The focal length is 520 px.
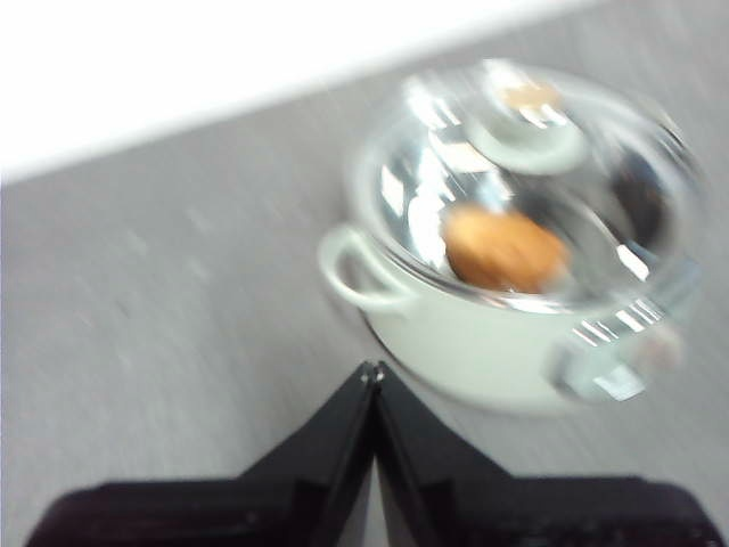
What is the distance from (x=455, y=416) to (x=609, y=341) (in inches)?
5.62

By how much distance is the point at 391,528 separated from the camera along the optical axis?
103mm

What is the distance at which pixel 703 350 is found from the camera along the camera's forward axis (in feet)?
1.395

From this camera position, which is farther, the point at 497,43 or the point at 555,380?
the point at 497,43

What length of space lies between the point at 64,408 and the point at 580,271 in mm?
450

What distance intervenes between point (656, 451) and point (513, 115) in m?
0.259

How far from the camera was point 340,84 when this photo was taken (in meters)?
0.742

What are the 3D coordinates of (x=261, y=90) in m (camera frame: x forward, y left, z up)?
(0.729, 0.157, 0.258)

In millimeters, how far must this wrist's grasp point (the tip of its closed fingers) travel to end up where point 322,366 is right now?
314

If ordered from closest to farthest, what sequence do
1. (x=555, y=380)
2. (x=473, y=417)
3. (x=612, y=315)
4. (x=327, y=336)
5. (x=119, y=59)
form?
(x=612, y=315) → (x=555, y=380) → (x=473, y=417) → (x=327, y=336) → (x=119, y=59)

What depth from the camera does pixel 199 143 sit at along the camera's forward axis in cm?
68.0

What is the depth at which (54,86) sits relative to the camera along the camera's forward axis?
612 millimetres

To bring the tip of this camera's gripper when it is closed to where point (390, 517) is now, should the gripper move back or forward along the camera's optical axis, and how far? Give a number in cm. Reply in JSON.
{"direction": "back", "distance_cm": 2.9}

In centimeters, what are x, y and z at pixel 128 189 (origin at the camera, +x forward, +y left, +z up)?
(62.6, 29.5, 10.2)

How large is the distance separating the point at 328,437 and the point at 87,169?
2.260ft

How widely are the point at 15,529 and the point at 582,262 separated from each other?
19.10 inches

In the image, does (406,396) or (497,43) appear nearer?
(406,396)

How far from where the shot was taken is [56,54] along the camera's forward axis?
591 millimetres

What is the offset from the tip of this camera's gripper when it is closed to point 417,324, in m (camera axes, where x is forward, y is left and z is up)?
(0.210, -0.030, -0.006)

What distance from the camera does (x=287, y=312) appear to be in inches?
18.95

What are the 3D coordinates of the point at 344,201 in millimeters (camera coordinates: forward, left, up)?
(585, 32, 83)

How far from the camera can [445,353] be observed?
0.346 m

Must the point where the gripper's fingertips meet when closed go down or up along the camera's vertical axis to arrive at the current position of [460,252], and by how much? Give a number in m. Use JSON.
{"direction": "up", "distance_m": 0.045}

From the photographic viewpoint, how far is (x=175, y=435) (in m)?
0.405

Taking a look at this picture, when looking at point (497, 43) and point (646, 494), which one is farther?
point (497, 43)

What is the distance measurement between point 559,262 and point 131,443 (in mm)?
370

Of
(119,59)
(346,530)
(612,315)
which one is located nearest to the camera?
(346,530)
